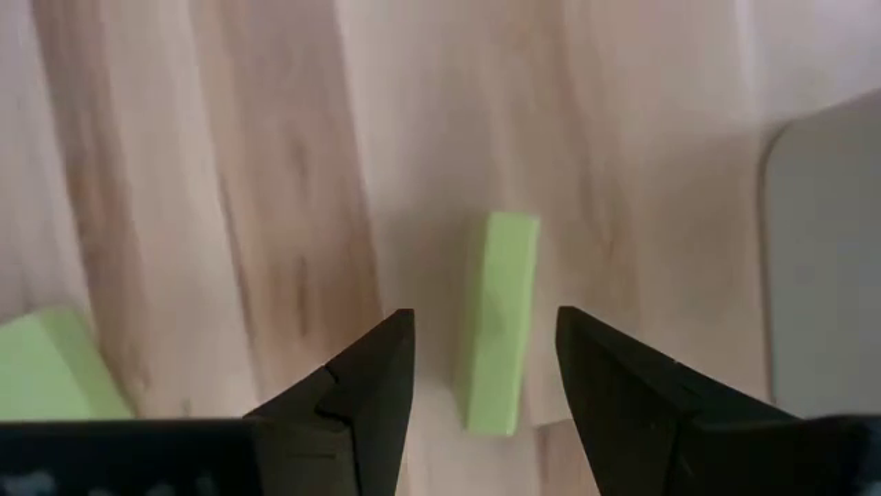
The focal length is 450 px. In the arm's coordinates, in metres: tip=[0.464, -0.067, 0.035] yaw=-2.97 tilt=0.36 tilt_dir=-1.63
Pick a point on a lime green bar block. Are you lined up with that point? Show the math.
Lime green bar block: at (499, 320)
Where the gripper would land: (483, 317)
Error right in the picture ≈ 0.004 m
Error up in the picture ≈ -0.001 m
Picture right, in the arm's axes = (cos(yaw), sin(yaw)) = (cos(-2.97), sin(-2.97)) = (-0.985, -0.171)
Picture up, in the arm's axes = (-sin(yaw), cos(yaw)) = (0.171, -0.985)
Move = error right × picture right + error up × picture up = 0.004 × (-0.985, -0.171) + (-0.001) × (0.171, -0.985) = (-0.004, 0.000) m
New position = tip + move = (0.464, -0.067) + (-0.004, 0.000) = (0.460, -0.067) m
Length of the move = √((-0.004)² + 0.000²) = 0.004 m
Lined up (within 0.02 m)? 0.004 < 0.02, so yes
